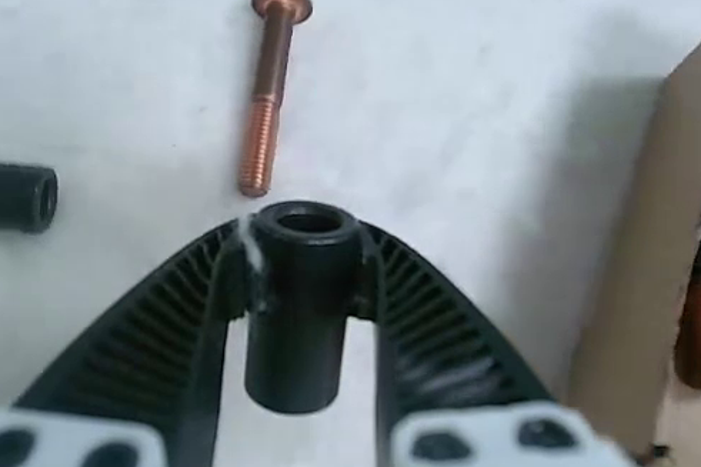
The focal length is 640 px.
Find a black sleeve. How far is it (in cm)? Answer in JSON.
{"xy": [301, 303], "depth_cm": 12.1}
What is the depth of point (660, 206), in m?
0.186
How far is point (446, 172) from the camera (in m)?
0.210
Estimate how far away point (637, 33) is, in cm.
25.3
